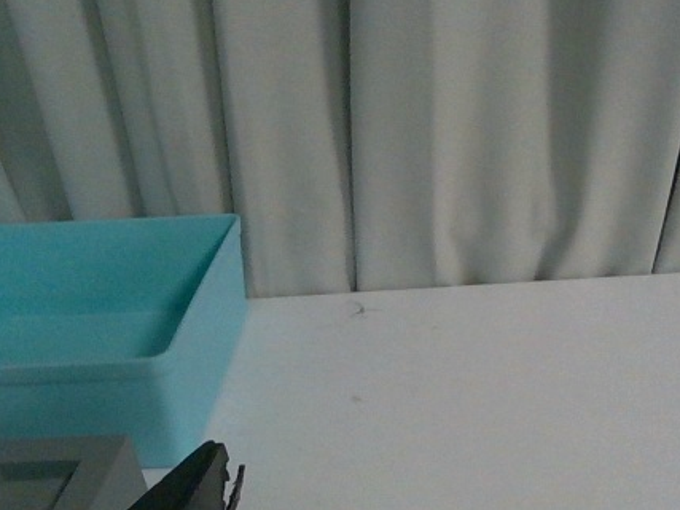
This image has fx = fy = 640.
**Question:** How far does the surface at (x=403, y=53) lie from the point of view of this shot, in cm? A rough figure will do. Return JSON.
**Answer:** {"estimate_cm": 54}

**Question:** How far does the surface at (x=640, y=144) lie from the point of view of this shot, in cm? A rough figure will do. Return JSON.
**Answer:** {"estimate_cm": 59}

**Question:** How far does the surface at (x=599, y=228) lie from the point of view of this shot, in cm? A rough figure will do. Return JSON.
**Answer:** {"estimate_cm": 64}

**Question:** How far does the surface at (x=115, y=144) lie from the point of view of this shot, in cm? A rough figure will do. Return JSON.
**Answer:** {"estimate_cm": 62}

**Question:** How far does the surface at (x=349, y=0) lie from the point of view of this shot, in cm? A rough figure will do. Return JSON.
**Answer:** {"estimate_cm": 54}

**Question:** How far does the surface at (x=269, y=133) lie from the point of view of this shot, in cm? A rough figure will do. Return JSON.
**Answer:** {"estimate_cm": 59}

